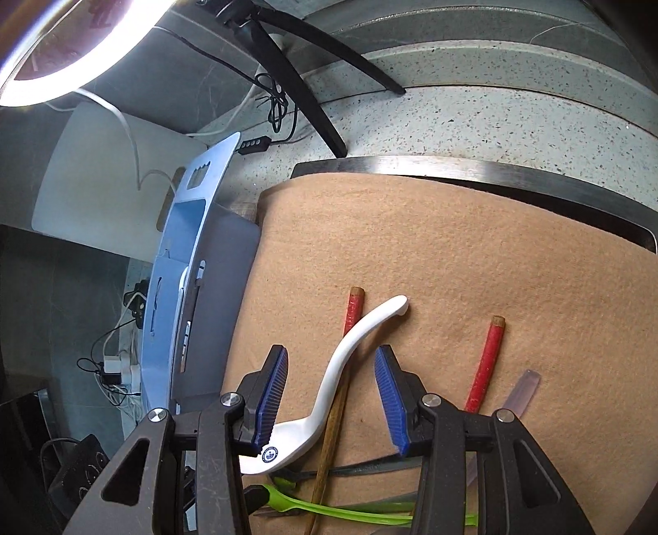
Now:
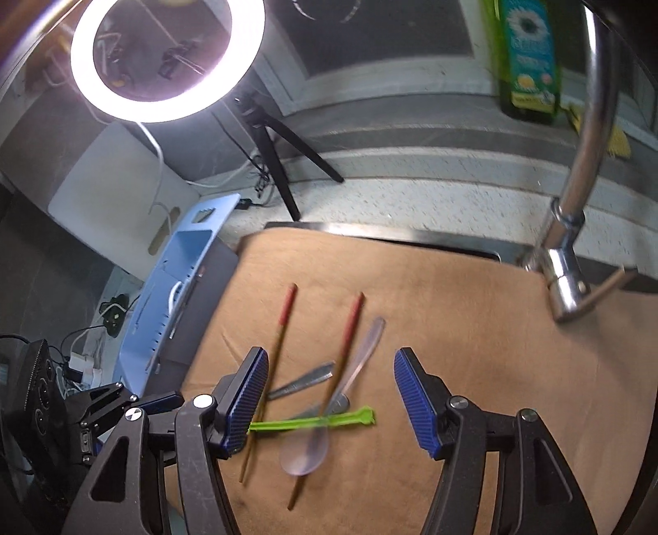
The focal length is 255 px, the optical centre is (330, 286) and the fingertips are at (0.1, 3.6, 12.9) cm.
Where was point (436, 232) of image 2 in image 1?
[575, 180]
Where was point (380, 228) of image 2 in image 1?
[488, 165]
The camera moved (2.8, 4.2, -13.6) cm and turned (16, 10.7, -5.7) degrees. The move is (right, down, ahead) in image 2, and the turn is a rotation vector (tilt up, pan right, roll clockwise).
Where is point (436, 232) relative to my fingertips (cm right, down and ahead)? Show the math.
Same point in image 1: (575, 180)
Lens distortion: too large to triangulate
Depth ≈ 28.1 cm
Right of the camera ≈ 12.7 cm
Down from the camera ≈ -6.4 cm
From the fingertips = (right, down, depth) − fingertips = (12.7, -6.4, 28.1) − (0.1, 3.6, 12.9) = (12.6, -10.0, 15.2) cm
Between the fingers? no
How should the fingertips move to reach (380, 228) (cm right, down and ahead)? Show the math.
Same point in image 1: (488, 165)
Lens distortion: too large to triangulate
Depth ≈ 31.6 cm
Right of the camera ≈ 6.4 cm
Down from the camera ≈ -7.4 cm
From the fingertips = (right, down, depth) − fingertips = (6.4, -7.4, 31.6) − (0.1, 3.6, 12.9) = (6.3, -11.0, 18.7) cm
Between the fingers? no
